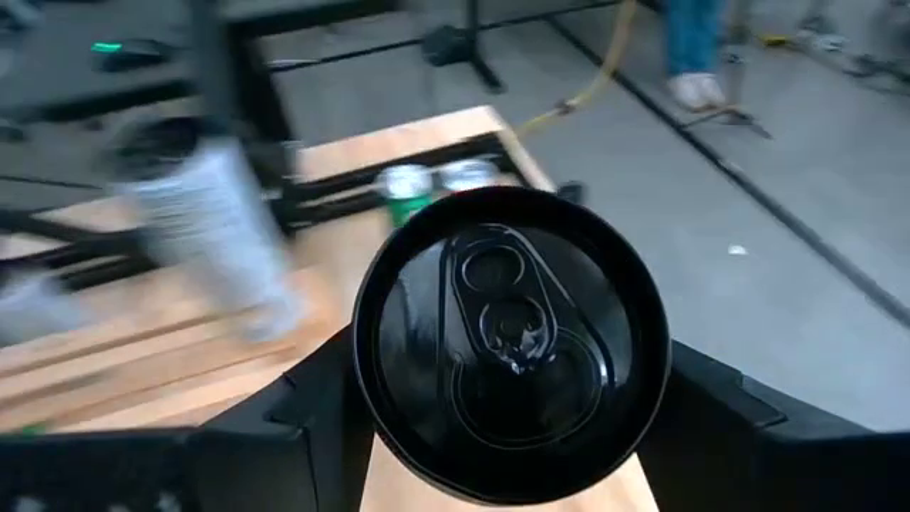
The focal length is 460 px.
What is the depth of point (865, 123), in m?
2.16
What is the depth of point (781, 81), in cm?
242.8
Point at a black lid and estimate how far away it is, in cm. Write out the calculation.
Position in the image: (514, 339)
Edge pixels: (362, 382), (661, 308)
Size in pixels = √((661 - 362)² + (382 - 308)²) = 308 px
True size ≈ 5.3 cm
Depth = focal length × true size / size in pixels = 460 × 5.3 / 308 = 7.9 cm
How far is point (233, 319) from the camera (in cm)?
31.2
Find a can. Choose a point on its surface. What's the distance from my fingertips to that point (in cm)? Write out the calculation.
Where the fingertips would meet: pixel (508, 334), depth ≈ 10.9 cm
Can: pixel (405, 179), depth ≈ 52.3 cm
Ahead = object depth - fingertip depth = 52.3 - 10.9 = 41.4 cm
Right of the fingertips ≈ -7.6 cm
Down from the fingertips ≈ -10.4 cm
Total distance = √(ahead² + right² + down²) = √(41.4² + (-7.6)² + (-10.4)²) = 43.4 cm
